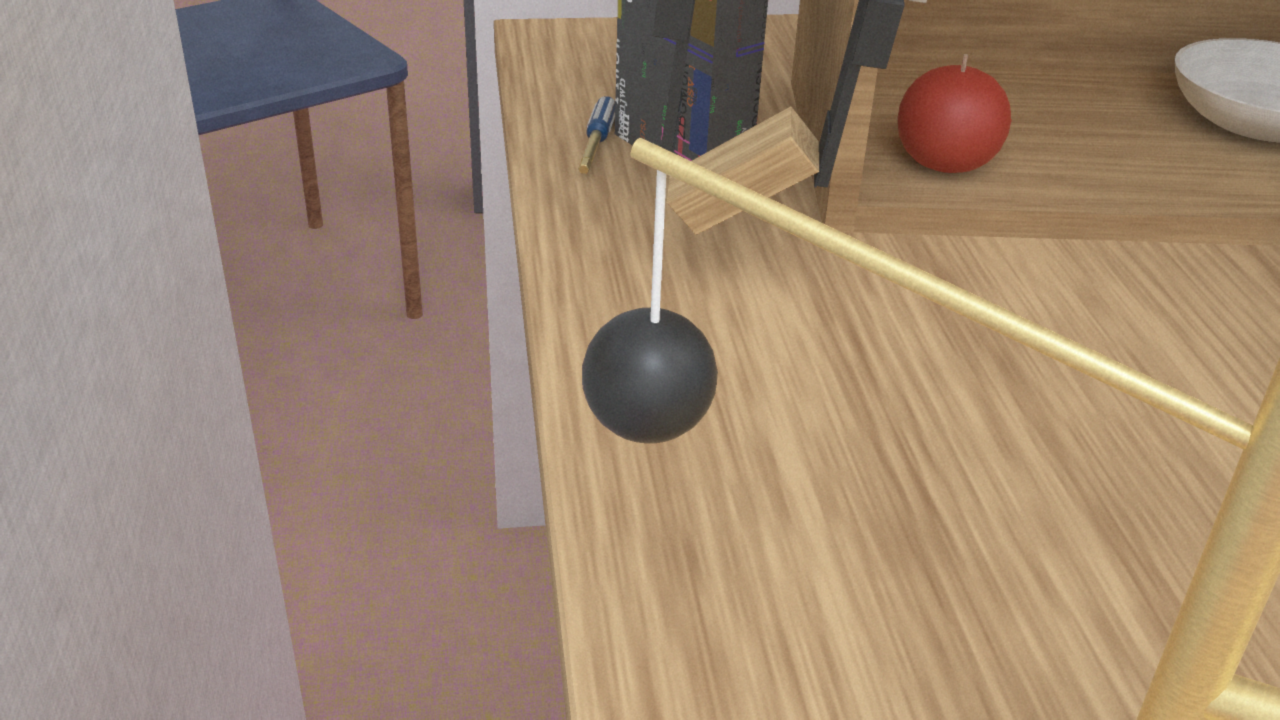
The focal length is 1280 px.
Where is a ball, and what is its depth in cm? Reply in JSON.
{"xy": [649, 375], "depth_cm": 35.4}
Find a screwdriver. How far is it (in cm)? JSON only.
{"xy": [597, 129], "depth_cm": 82.4}
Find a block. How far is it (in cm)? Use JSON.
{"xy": [750, 165], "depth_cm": 61.1}
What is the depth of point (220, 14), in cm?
208.9
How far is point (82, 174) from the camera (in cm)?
72.3
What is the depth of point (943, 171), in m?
0.764
